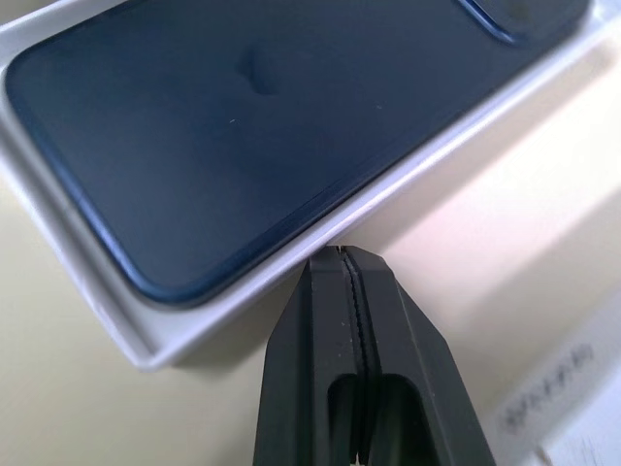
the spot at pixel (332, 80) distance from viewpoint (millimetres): 98
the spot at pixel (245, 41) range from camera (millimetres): 100
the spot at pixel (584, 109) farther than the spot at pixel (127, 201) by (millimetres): 44
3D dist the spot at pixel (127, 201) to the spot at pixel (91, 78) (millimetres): 36
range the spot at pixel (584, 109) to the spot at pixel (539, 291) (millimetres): 69
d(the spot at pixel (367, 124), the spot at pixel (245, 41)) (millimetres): 39
